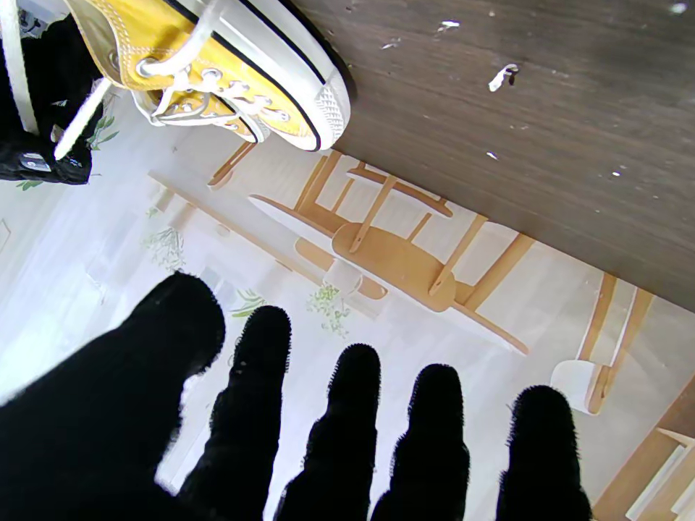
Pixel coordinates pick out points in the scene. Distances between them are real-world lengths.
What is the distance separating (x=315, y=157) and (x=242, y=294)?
21.2 cm

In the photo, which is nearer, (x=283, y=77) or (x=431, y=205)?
(x=283, y=77)

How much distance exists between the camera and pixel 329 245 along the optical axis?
1.643 feet

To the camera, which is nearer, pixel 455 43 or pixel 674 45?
pixel 674 45

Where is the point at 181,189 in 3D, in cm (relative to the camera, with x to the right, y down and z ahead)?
(-26.7, -11.4, 62.1)

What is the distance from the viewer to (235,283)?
0.543 metres

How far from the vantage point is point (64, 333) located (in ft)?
2.113

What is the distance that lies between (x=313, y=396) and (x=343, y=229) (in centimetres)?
20.9

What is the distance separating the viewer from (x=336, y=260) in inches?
19.45

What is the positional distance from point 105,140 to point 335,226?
1.719ft

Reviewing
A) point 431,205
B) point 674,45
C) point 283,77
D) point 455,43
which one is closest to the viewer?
point 674,45

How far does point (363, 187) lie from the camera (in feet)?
1.644

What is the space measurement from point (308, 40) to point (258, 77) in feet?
0.111

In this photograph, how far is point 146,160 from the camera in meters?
0.667

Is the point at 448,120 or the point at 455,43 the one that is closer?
the point at 455,43

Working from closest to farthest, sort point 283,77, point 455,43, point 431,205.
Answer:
point 455,43 < point 283,77 < point 431,205

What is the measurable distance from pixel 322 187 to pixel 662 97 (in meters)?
0.417

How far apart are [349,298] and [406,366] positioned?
0.104 meters

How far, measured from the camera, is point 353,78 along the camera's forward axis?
0.257 m

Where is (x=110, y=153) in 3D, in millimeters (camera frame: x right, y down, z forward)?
(-438, -197, 708)

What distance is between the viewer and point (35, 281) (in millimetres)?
702

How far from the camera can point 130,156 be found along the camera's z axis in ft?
2.248

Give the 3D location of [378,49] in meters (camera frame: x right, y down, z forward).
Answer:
(0.015, -0.105, 0.204)
